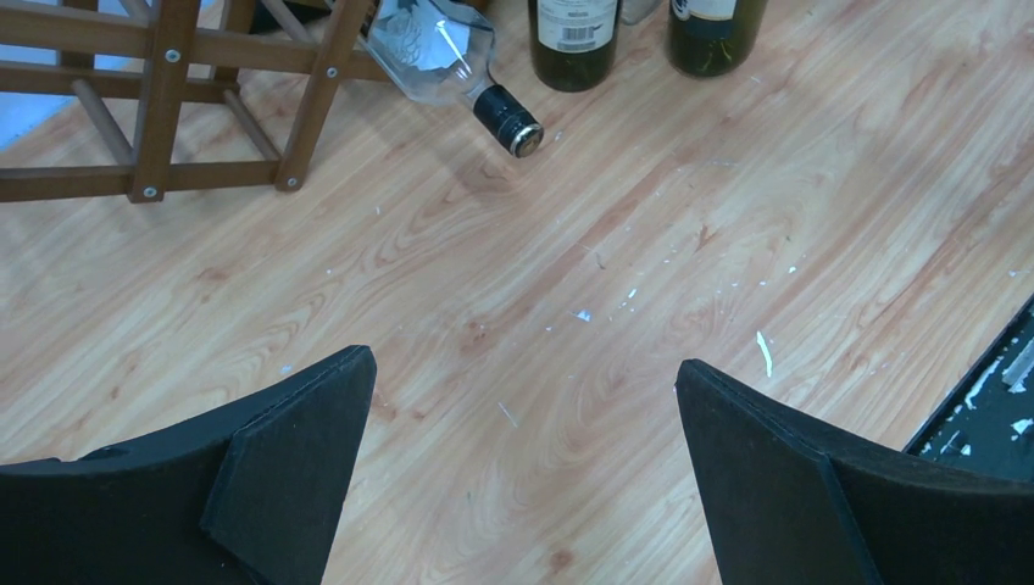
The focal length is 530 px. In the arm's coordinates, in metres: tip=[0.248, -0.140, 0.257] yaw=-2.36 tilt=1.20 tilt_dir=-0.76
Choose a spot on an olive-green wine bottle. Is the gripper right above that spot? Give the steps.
Olive-green wine bottle: pixel (723, 51)
Going straight down, the gripper lands at: (552, 433)
Error right in the picture ≈ 0.144 m
Error up in the picture ≈ 0.307 m
Picture right, in the arm's axes = (cos(yaw), sin(yaw)) = (cos(-2.36), sin(-2.36)) = (-0.710, -0.704)
Picture up, in the arm's axes = (-sin(yaw), cos(yaw)) = (0.704, -0.710)
Move = error right · picture right + error up · picture up = 0.144 · (-0.710, -0.704) + 0.307 · (0.704, -0.710) = (0.114, -0.319) m
Goal = tip + move = (0.248, -0.140) + (0.114, -0.319) = (0.362, -0.459) m
Distance to move = √(0.114² + (-0.319)²) = 0.339 m
Lined up (within 0.02 m)? 0.339 ≥ 0.02, so no
